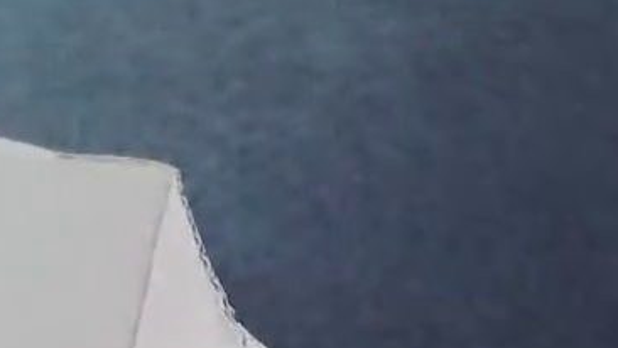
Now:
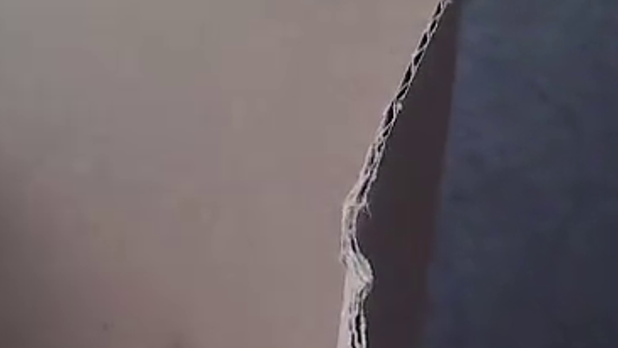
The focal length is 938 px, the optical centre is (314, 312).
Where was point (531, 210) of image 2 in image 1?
[271, 320]
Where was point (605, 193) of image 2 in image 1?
[352, 297]
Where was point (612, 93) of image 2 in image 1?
[364, 182]
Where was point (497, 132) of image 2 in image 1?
[238, 233]
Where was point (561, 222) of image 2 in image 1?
[304, 332]
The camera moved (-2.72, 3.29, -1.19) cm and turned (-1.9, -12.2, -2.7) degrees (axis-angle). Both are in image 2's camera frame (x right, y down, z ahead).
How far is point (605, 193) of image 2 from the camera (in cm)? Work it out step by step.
In image 1: (352, 297)
Lens distortion: too large to triangulate
Depth by eye ~ 35.8 cm
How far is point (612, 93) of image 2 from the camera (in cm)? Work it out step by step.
In image 1: (364, 182)
Lens distortion: too large to triangulate
Depth by eye ~ 38.9 cm
